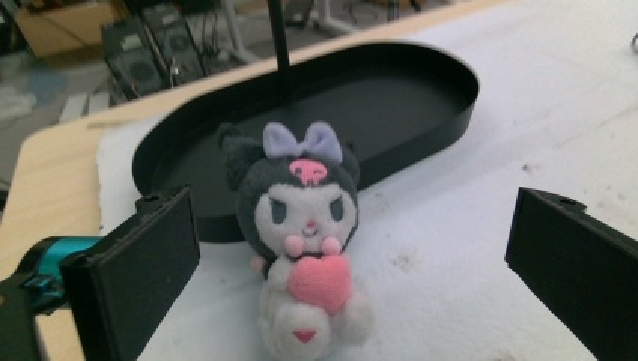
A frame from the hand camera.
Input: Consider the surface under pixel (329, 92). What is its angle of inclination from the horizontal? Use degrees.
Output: 5°
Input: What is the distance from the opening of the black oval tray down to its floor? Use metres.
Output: 0.03 m
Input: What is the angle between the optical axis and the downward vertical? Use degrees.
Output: 44°
